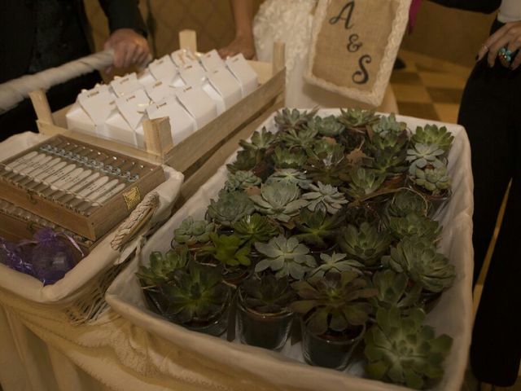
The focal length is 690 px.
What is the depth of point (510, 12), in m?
1.259
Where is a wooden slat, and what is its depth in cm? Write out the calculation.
Pixel: (224, 125)
Opposite edges: (170, 165), (284, 78)
Span in the image = √((284 - 170)² + (165 - 78)²) = 143 px
Actual span ≈ 26.1 cm
Depth = focal length × actual span / span in the image = 690 × 26.1 / 143 = 125.9 cm
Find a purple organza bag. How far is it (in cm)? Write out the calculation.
Pixel: (50, 255)
Opposite edges: (23, 240), (72, 268)
Span in the image = √((72 - 23)² + (268 - 240)²) = 56 px
Actual span ≈ 8.2 cm
Depth = focal length × actual span / span in the image = 690 × 8.2 / 56 = 101.0 cm
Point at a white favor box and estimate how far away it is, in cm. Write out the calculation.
Pixel: (128, 119)
Opposite edges: (118, 140), (141, 90)
Span in the image = √((141 - 118)² + (140 - 90)²) = 55 px
Actual span ≈ 9.5 cm
Depth = focal length × actual span / span in the image = 690 × 9.5 / 55 = 119.2 cm
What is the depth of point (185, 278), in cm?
91.9
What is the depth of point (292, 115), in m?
1.285
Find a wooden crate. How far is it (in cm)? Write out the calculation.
Pixel: (199, 142)
Opposite edges: (42, 133), (282, 106)
Span in the image = √((282 - 42)² + (133 - 106)²) = 242 px
Actual span ≈ 44.0 cm
Depth = focal length × actual span / span in the image = 690 × 44.0 / 242 = 125.5 cm
